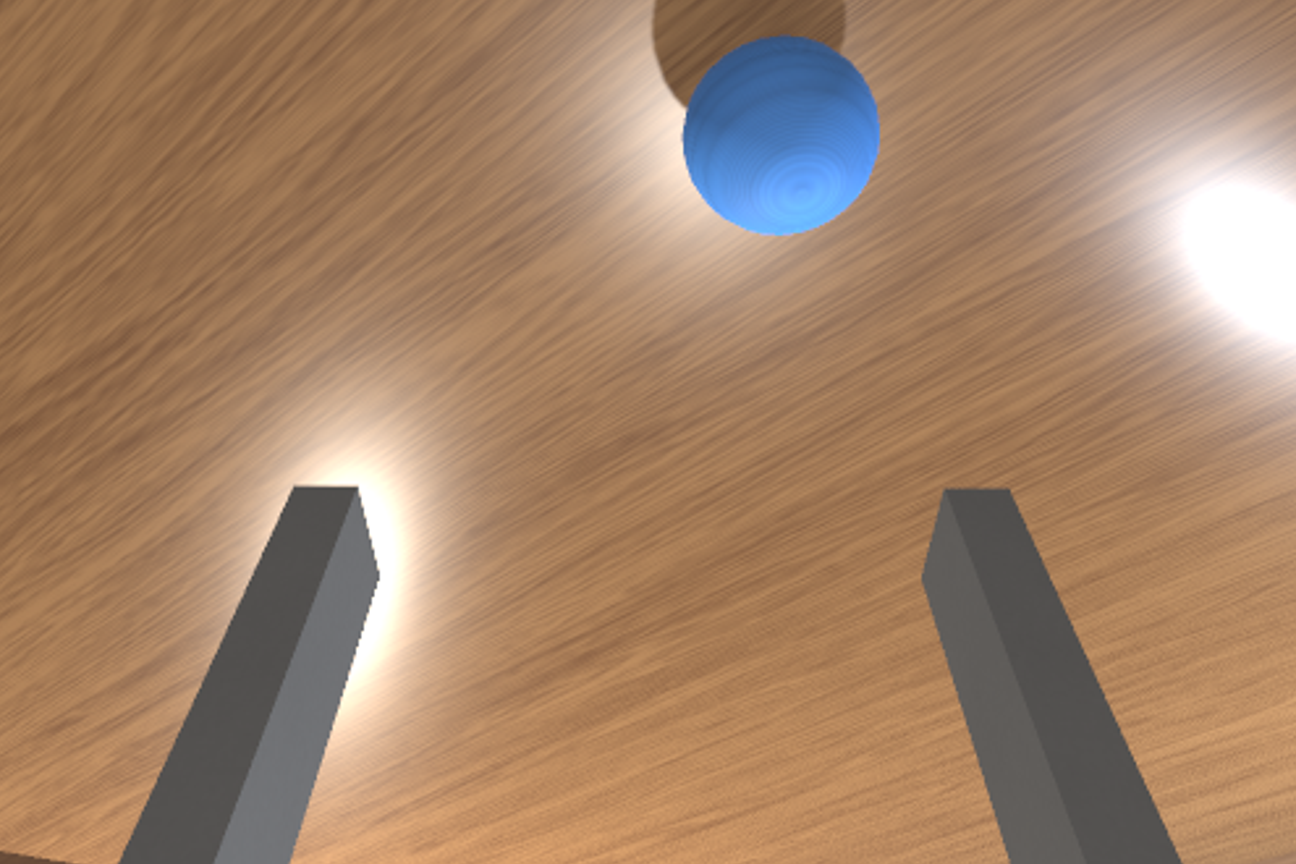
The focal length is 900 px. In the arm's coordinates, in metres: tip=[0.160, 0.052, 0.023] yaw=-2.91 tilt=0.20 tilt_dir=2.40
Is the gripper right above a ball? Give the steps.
Ball: at (781, 134)
Spot straight below the gripper: (600, 153)
Gap right in the picture ~ 0.031 m
Gap up in the picture ~ 0.024 m
Picture right, in the arm's axes = (cos(yaw), sin(yaw)) = (cos(-2.91), sin(-2.91)) = (-0.973, -0.230)
Picture up, in the arm's axes = (-sin(yaw), cos(yaw)) = (0.230, -0.973)
Move = gap right * picture right + gap up * picture up = 0.031 * (-0.973, -0.230) + 0.024 * (0.230, -0.973) = (-0.025, -0.030) m
Goal = tip + move = (0.160, 0.052) + (-0.025, -0.030) = (0.135, 0.022) m
Distance to move = sqrt((-0.025)**2 + (-0.030)**2) = 0.039 m
Lined up (within 0.02 m)? 0.039 >= 0.02, so no
